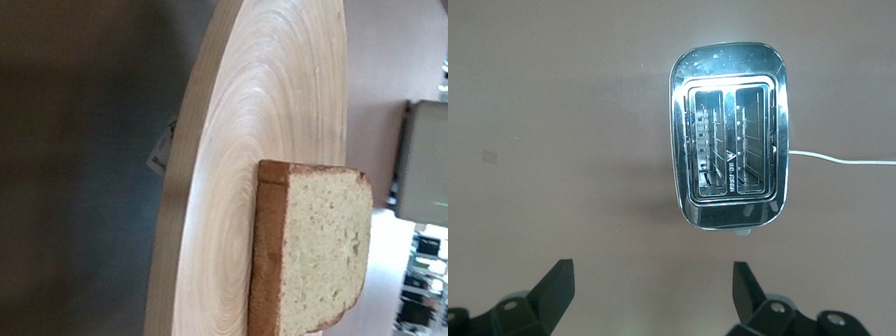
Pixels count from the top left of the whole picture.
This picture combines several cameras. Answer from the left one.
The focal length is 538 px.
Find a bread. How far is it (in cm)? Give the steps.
Position in the image: (317, 254)
Endpoints: (304, 333), (315, 165)
Size in pixels = sqrt((315 - 304)^2 + (333 - 165)^2) = 168 px
Physical size ≈ 9.3 cm
Depth = focal length * physical size / size in pixels = 538 * 9.3 / 168 = 29.8 cm
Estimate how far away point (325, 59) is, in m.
0.31
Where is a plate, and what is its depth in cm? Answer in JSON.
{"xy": [214, 300], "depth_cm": 23.3}
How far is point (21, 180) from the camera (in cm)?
20.6
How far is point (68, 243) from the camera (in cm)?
23.7
